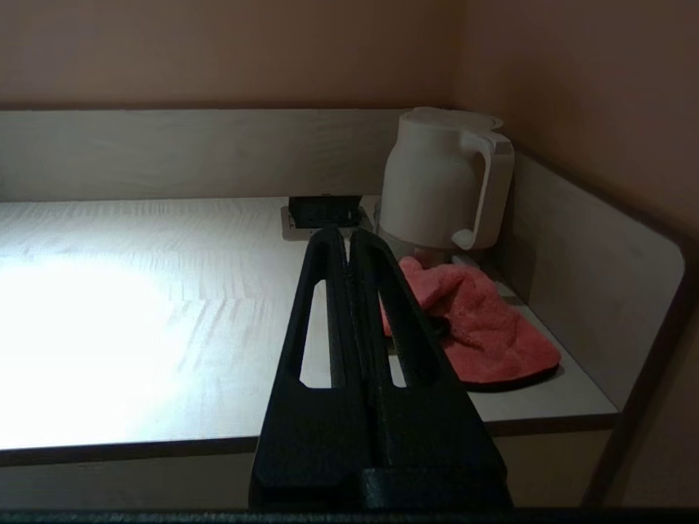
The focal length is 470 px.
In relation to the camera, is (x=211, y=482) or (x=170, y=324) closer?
(x=211, y=482)

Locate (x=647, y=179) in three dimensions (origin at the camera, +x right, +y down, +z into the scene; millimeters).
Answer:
(246, -69, 406)

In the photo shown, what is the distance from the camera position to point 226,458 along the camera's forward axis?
36.7 cm

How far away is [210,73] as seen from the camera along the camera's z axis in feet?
2.385

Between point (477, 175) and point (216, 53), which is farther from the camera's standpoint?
point (216, 53)

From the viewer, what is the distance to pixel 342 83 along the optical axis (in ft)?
2.517

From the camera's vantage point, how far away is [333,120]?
0.774 meters

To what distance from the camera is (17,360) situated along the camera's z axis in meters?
0.420

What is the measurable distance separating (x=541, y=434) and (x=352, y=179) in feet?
1.749

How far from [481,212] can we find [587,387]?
0.192 metres

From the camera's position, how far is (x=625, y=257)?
0.405 meters

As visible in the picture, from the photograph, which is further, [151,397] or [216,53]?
[216,53]

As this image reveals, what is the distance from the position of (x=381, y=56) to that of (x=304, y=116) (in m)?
0.154

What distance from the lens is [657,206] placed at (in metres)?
0.399

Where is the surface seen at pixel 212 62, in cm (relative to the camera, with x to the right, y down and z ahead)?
(-21.6, -31.3, 72.0)

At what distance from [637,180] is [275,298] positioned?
1.220ft

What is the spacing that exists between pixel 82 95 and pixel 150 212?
0.212 metres

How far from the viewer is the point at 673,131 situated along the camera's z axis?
1.249 ft

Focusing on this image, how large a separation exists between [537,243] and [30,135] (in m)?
0.761

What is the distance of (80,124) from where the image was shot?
28.10 inches

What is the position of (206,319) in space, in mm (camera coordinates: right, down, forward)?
(-156, 63, 497)

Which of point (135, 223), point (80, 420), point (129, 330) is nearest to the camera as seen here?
point (80, 420)

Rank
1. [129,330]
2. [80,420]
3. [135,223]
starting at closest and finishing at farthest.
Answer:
[80,420], [129,330], [135,223]
